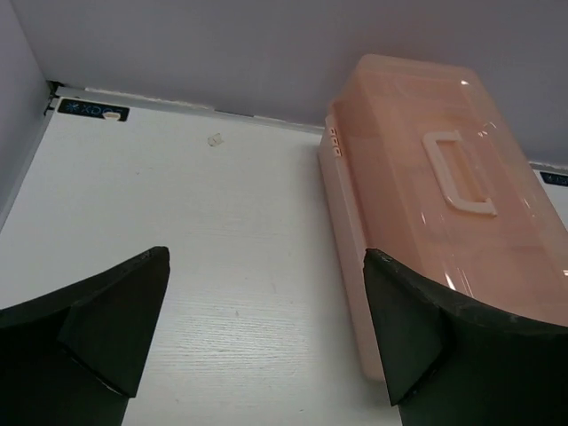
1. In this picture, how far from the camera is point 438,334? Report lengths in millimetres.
79 millimetres.
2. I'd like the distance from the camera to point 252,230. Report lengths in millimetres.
540 millimetres.
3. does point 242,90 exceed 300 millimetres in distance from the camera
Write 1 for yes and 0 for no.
1
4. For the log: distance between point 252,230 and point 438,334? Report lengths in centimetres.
46.7 centimetres.
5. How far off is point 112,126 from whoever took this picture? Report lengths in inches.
22.9 inches.
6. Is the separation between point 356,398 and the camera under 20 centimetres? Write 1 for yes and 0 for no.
0
